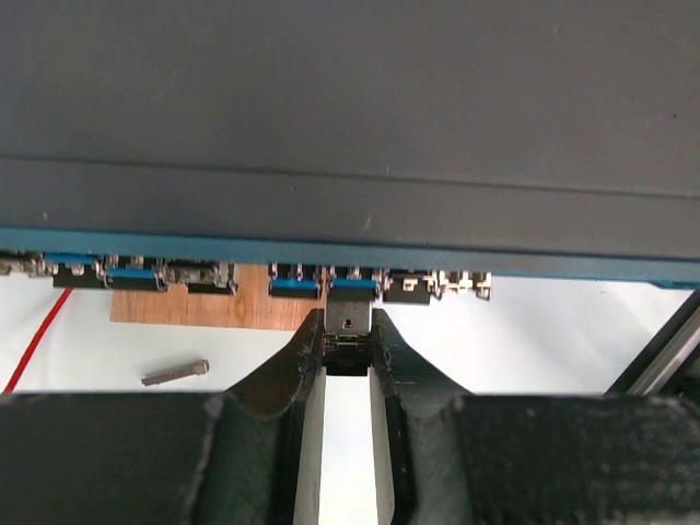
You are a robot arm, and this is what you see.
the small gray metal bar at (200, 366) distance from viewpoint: 0.385 m
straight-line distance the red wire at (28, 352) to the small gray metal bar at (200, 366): 0.149 m
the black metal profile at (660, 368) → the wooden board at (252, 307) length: 0.418 m
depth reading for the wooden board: 0.390 m
